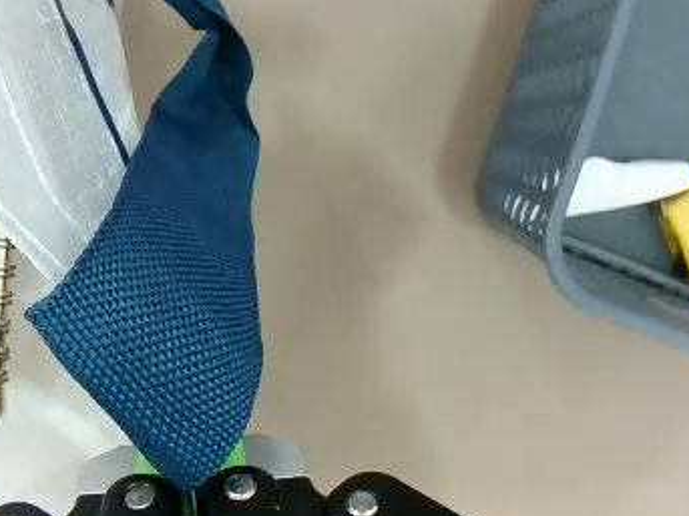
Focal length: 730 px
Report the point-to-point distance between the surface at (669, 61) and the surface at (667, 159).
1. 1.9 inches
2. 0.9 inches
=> 1
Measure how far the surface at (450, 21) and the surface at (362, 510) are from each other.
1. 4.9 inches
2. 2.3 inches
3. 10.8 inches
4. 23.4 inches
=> 3
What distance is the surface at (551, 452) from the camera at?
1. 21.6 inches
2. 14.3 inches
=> 2
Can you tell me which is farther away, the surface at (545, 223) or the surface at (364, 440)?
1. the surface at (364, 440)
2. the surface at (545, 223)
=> 1
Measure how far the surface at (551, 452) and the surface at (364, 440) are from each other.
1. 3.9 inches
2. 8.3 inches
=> 1
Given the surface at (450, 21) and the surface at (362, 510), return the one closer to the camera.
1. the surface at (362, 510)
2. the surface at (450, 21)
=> 1
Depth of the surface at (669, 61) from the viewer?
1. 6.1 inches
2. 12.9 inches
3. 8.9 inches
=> 2
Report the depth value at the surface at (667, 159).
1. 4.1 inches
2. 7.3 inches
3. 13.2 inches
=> 3
